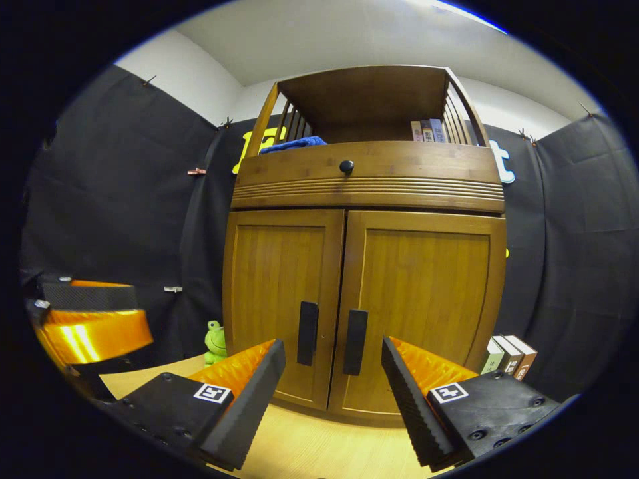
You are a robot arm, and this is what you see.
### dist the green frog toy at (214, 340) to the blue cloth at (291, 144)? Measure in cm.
68.8

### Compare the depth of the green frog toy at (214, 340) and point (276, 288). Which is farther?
green frog toy at (214, 340)

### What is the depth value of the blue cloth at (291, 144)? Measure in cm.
49.5

